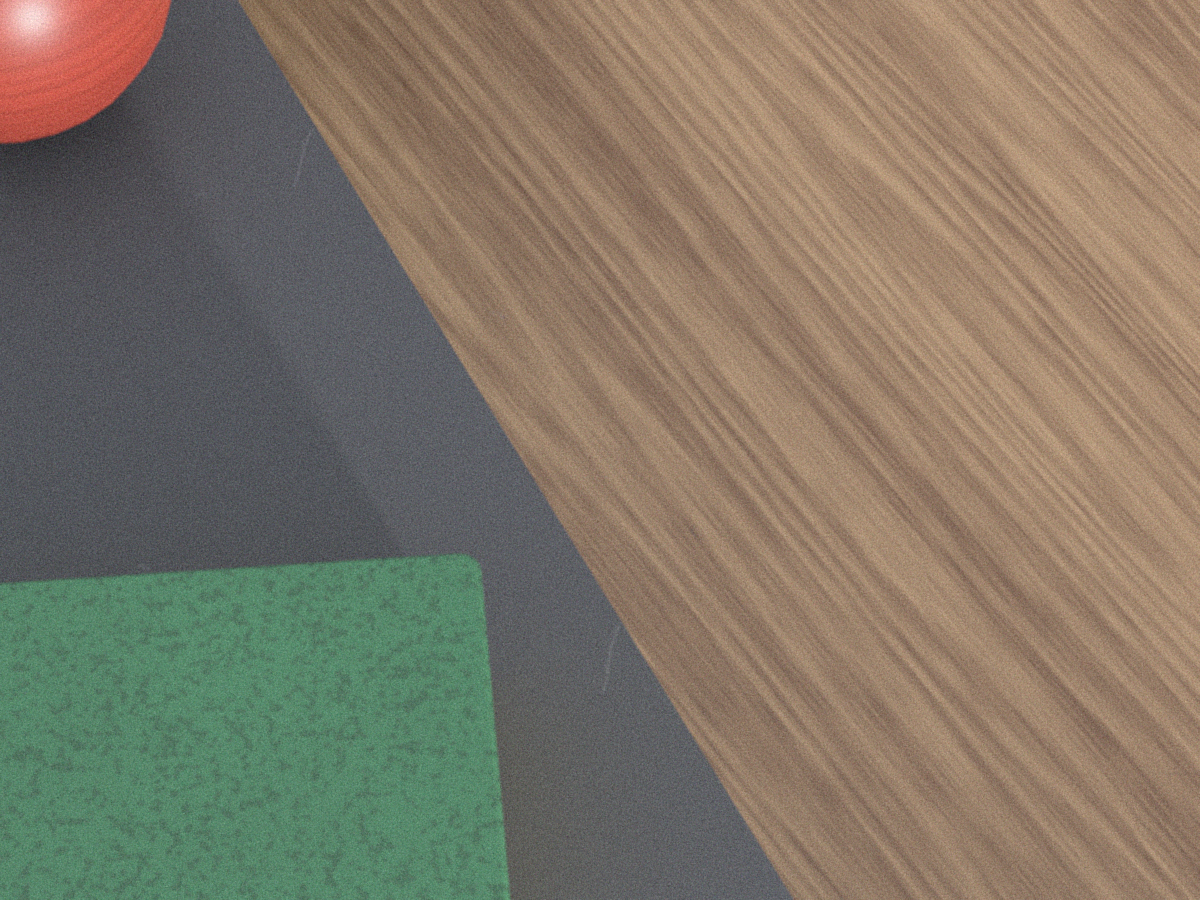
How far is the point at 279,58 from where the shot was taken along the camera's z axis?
1089 mm

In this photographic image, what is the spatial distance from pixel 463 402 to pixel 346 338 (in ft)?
0.086

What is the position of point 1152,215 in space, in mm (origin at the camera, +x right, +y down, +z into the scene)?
(132, -56, 1065)

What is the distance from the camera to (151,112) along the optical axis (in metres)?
0.858

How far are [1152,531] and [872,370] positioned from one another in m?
0.076

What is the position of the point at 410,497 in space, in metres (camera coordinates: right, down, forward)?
(-0.034, 0.009, 0.807)

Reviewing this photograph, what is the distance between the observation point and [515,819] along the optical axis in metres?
0.769

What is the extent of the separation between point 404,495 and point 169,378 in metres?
0.051

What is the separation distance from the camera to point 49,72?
812mm

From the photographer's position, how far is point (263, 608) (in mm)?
748

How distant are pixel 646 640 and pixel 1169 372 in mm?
144

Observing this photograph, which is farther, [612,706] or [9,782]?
[612,706]

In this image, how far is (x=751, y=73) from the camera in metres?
1.088

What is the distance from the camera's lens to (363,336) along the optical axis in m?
0.828

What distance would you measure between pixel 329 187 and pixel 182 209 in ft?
0.093

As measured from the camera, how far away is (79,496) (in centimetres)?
80.6

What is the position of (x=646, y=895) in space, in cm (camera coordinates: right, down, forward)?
(0.8, 7.6, 76.1)

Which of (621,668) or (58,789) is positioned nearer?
(58,789)

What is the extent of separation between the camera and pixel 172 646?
74.3 centimetres

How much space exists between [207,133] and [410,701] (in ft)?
0.531
